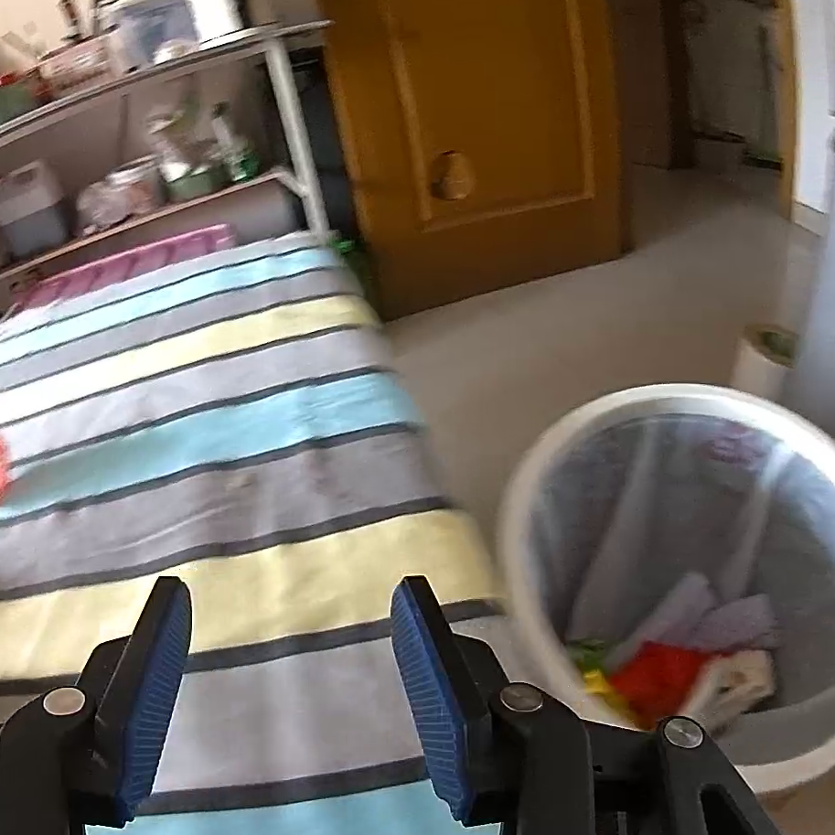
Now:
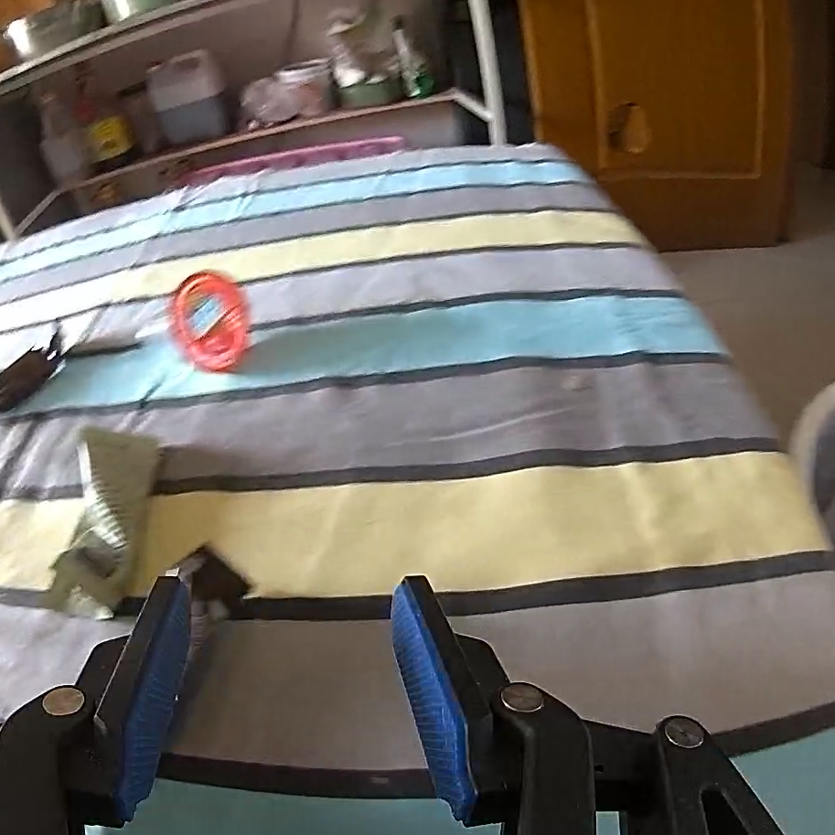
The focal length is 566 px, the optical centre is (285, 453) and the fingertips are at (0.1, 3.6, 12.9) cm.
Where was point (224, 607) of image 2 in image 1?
out of view
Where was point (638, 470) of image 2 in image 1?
[280, 552]
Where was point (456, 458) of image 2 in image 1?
[133, 562]
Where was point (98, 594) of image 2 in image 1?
out of view
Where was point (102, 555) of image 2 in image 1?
out of view
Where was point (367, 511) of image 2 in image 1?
[65, 611]
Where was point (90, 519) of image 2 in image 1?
out of view
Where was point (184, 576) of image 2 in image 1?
out of view
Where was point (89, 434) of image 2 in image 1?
out of view
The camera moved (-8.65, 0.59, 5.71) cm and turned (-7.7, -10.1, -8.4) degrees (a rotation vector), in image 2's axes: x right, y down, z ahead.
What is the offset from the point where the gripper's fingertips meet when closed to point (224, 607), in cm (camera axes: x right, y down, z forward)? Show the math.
Same point in image 1: out of view, so can't triangulate
Depth by eye: about 16.3 cm
Right of the camera: about -1.8 cm
Down from the camera: about 4.6 cm
From the fingertips = (right, down, depth) - fingertips = (-1.8, 4.6, 16.3) - (0.1, 3.6, 12.9) = (-1.9, 1.0, 3.4) cm
Between the fingers? no
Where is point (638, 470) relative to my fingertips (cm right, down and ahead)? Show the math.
Same point in image 1: (280, 552)
Lens distortion: too large to triangulate
Depth by eye: about 16.3 cm
Right of the camera: about 11.9 cm
Down from the camera: about 0.6 cm
From the fingertips = (right, down, depth) - fingertips = (11.9, 0.6, 16.3) - (0.1, 3.6, 12.9) = (11.8, -3.0, 3.4) cm
Between the fingers? no
